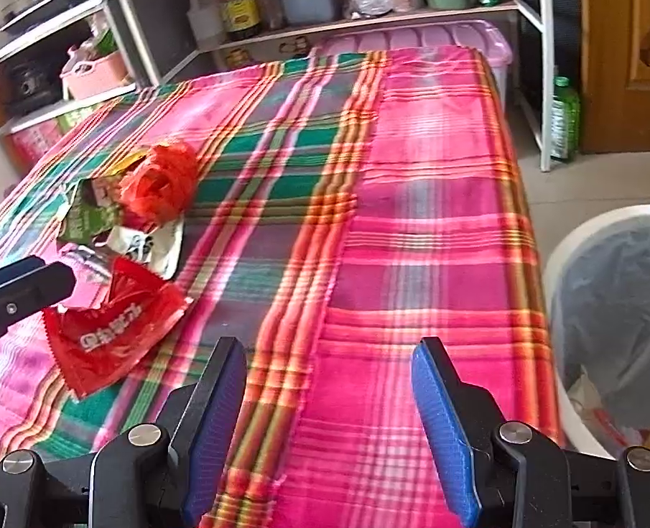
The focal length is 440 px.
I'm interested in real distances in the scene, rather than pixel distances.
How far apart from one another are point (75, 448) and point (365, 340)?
167mm

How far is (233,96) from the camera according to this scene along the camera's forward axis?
0.507 m

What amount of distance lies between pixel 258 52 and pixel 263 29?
80 mm

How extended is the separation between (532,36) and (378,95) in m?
0.918

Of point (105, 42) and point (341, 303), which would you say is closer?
point (341, 303)

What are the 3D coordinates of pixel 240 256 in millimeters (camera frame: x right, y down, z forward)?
(-55, -4, 284)

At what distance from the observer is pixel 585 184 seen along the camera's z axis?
3.269ft

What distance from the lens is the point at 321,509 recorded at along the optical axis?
0.511 ft

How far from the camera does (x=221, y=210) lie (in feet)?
1.077

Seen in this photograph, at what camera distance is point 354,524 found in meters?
0.149

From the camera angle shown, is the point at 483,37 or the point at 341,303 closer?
the point at 341,303

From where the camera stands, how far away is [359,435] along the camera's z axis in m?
0.179

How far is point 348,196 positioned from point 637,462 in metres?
0.252

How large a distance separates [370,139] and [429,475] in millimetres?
268

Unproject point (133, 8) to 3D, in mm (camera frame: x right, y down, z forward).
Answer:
(-494, -650, 923)

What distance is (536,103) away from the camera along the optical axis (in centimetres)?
110.1

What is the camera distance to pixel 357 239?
268 millimetres

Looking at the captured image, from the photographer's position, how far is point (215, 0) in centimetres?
111.5

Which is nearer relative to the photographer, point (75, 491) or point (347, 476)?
point (75, 491)

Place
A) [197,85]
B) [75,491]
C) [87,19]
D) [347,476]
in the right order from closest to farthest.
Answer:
1. [75,491]
2. [347,476]
3. [197,85]
4. [87,19]

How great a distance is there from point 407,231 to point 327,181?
0.283 feet

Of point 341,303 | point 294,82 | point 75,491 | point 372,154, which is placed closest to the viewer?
point 75,491

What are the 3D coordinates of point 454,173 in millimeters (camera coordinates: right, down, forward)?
(90, -62, 296)
